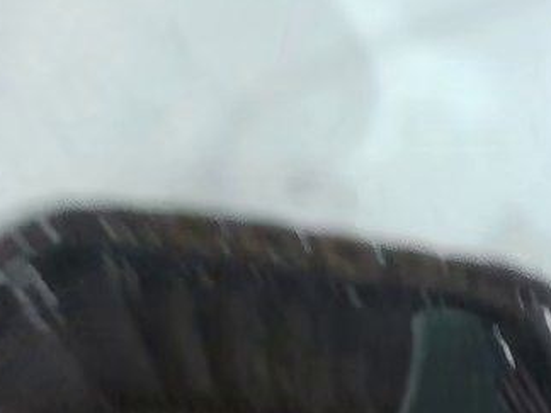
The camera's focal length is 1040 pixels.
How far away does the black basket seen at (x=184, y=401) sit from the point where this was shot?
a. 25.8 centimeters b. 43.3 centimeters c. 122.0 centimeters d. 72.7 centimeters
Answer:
b
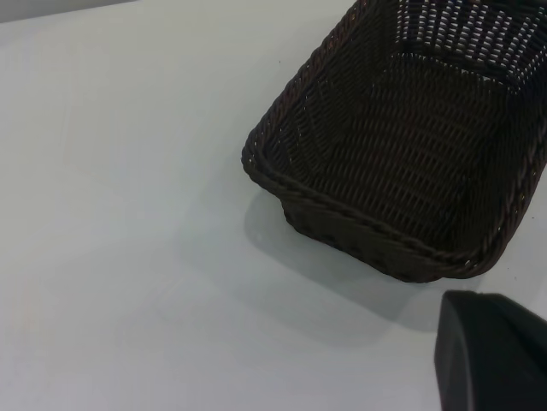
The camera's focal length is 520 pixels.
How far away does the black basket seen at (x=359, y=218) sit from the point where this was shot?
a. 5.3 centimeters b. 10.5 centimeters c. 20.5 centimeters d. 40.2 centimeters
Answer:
d
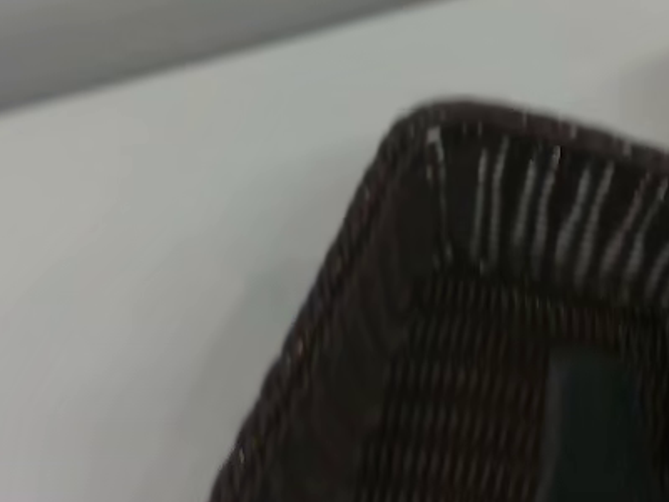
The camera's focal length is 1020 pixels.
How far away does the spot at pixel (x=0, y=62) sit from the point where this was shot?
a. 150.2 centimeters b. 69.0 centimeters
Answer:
b
